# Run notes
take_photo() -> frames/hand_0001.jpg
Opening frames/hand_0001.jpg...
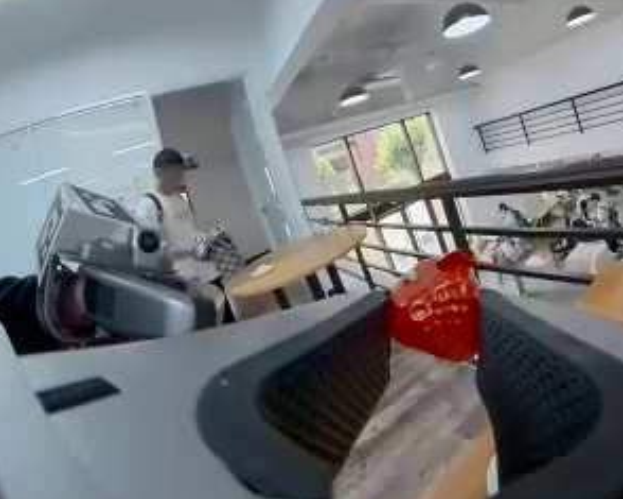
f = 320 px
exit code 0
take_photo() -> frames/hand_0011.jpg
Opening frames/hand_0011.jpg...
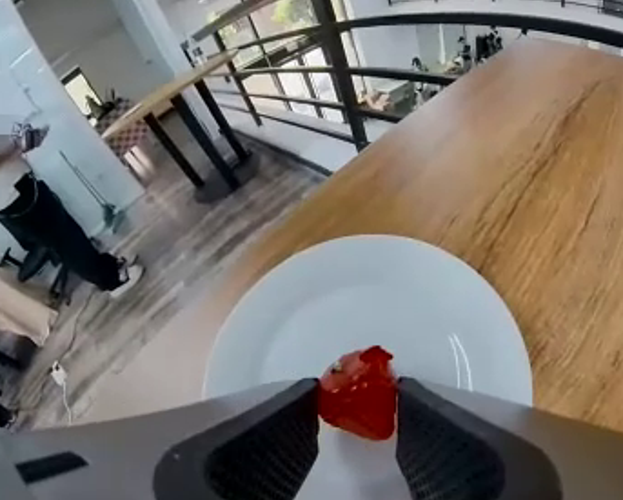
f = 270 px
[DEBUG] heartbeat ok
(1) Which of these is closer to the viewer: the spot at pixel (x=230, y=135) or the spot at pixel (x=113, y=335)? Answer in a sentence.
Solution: The spot at pixel (x=113, y=335) is closest.
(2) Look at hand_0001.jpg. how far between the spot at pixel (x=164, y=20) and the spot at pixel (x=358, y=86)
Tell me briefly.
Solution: Approximately 2.60 m.
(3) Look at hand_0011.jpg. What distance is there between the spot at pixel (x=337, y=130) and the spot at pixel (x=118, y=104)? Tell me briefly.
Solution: roughly 2.85 m
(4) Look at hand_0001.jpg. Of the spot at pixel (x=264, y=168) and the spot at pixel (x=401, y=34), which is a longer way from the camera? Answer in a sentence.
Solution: The spot at pixel (x=401, y=34) is the more distant one.
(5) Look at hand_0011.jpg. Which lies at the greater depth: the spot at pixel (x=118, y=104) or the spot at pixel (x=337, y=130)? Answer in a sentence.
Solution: It would be the spot at pixel (x=118, y=104).
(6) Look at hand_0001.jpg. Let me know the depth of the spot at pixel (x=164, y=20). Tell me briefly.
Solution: Approximately 2.11 m.
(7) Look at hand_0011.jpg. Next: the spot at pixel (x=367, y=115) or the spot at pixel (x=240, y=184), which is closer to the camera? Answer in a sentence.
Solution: The nearer one is the spot at pixel (x=367, y=115).
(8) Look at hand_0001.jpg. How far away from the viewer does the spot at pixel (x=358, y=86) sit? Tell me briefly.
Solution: Roughly 3.92 m from the viewpoint.
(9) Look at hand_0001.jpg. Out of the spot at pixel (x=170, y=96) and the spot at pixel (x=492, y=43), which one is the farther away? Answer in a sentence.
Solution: My answer is the spot at pixel (x=492, y=43).
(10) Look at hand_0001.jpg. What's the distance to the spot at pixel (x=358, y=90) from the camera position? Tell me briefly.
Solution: Approximately 3.87 m.
